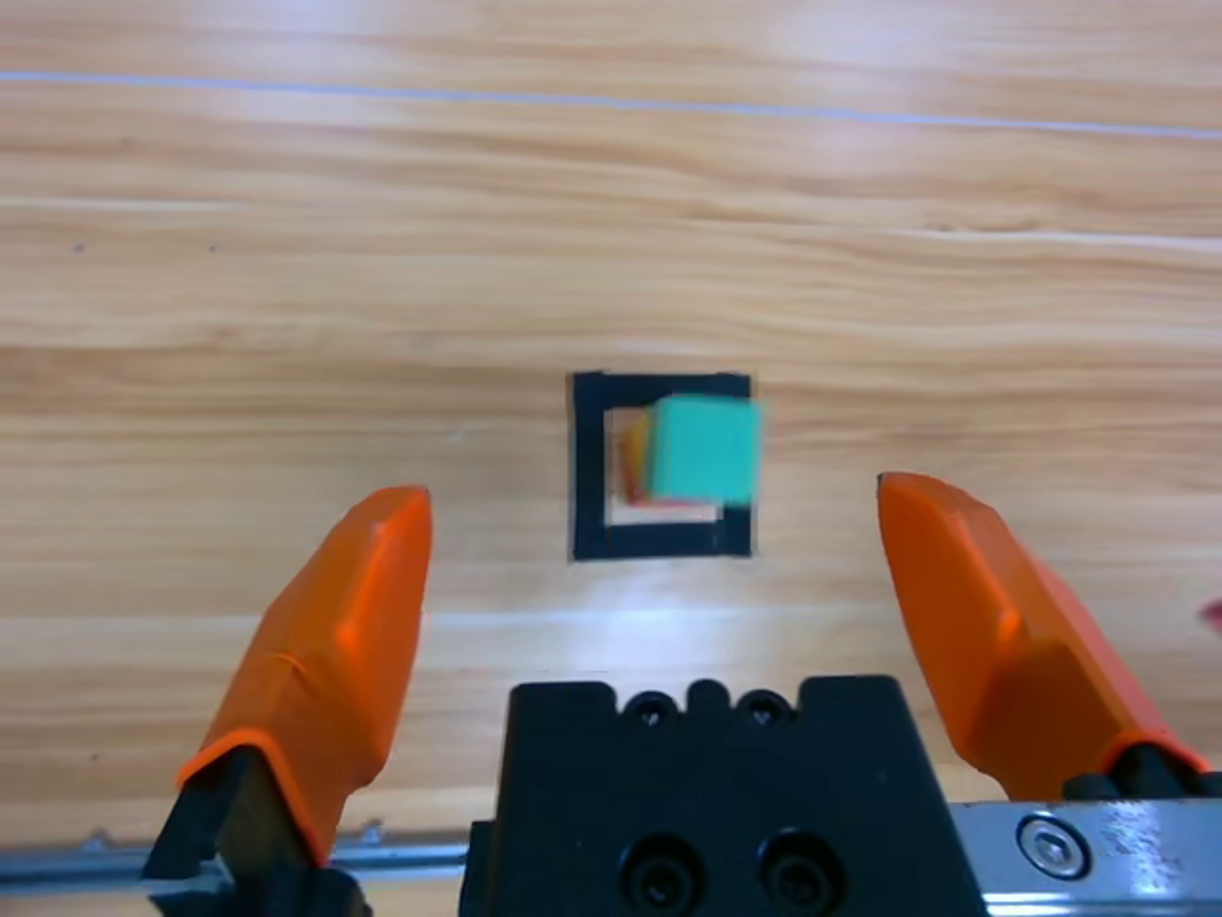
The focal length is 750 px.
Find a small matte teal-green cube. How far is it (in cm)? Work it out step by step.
Location: (707, 444)
Edges: (652, 445), (759, 453)
Size in pixels = sqrt((759 - 652)^2 + (453 - 445)^2) = 107 px
Real size: about 4.9 cm
Distance from the camera = focal length * real size / size in pixels = 750 * 4.9 / 107 = 34.3 cm
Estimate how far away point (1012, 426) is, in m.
0.435
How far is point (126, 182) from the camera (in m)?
0.391
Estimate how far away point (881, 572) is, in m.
0.423
